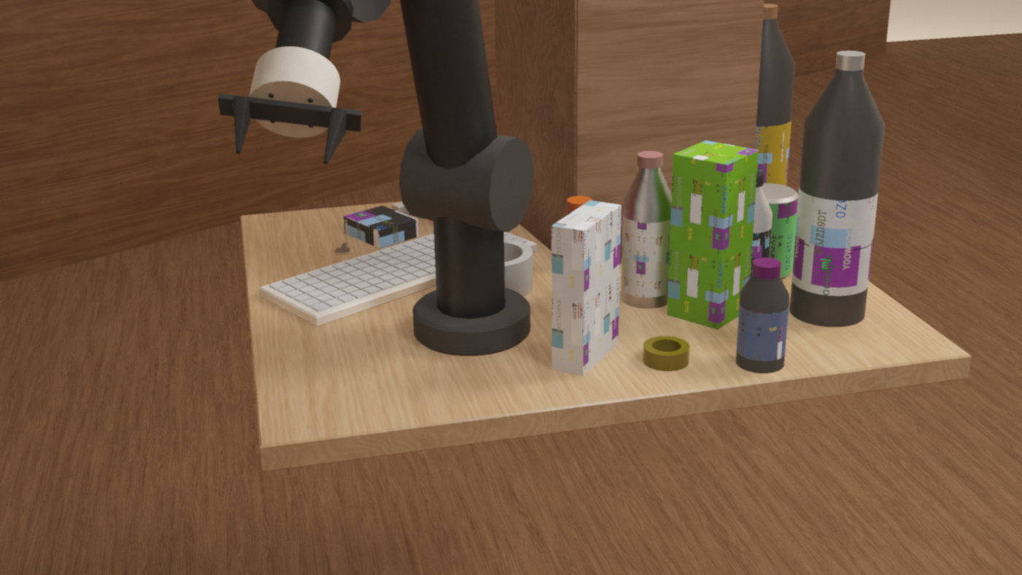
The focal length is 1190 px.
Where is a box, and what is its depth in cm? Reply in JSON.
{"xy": [585, 286], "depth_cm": 125.1}
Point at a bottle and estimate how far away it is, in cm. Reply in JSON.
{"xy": [646, 236], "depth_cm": 141.7}
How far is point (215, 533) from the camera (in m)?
2.29
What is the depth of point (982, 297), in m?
3.29
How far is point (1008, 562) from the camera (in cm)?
216.7
